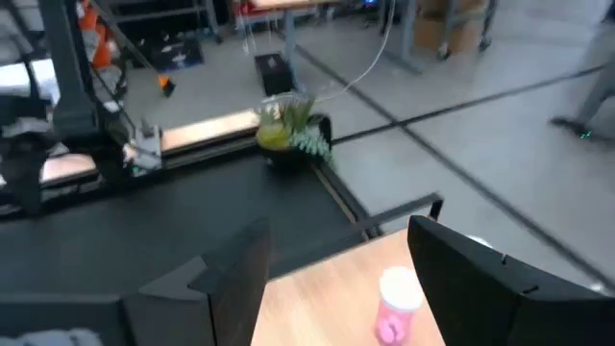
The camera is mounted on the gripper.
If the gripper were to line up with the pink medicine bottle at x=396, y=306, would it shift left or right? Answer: Right.
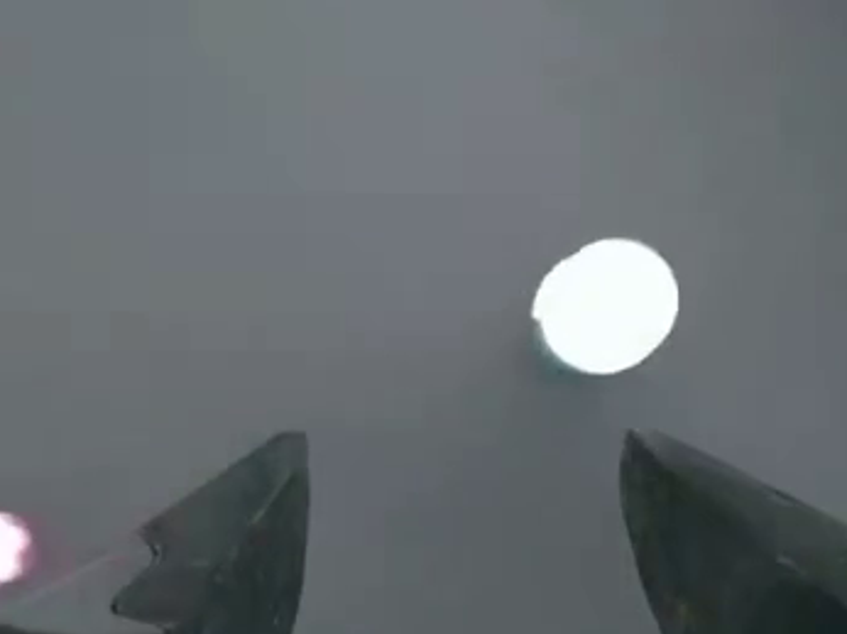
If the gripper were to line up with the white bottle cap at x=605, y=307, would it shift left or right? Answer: Right.
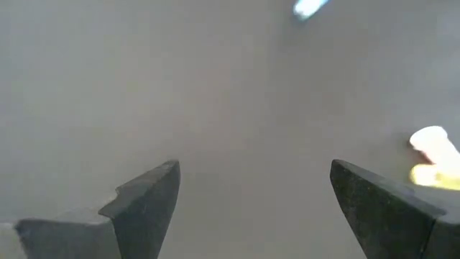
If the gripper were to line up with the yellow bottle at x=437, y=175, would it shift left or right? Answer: Right.
